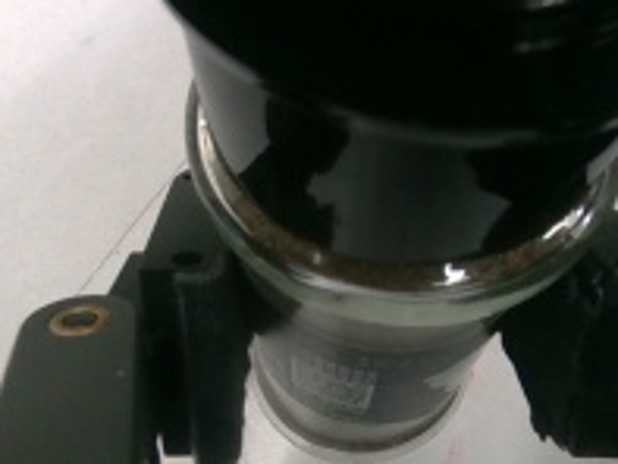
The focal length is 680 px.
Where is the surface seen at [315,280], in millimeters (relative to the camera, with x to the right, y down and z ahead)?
(1, 6, 77)

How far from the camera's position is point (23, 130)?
0.218 m

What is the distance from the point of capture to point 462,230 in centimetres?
6.8

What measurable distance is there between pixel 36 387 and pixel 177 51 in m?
0.187

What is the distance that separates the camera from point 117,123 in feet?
0.729

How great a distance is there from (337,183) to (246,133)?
1.0 centimetres

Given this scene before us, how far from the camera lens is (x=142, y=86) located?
0.230 metres

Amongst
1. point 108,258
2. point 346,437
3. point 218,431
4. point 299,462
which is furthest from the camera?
point 108,258

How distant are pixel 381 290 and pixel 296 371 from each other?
0.114 ft

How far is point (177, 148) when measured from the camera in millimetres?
220

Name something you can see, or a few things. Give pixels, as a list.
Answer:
- small glass jar (371, 217)

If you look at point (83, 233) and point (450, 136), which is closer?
point (450, 136)

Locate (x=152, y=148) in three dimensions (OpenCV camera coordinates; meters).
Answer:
(-0.049, -0.026, 0.219)

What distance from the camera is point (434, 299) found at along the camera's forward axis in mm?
75

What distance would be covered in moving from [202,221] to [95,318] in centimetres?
2.2

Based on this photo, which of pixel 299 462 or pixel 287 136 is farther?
pixel 299 462

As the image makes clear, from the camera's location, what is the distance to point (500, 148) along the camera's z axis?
55mm

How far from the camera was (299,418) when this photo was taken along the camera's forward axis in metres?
0.128
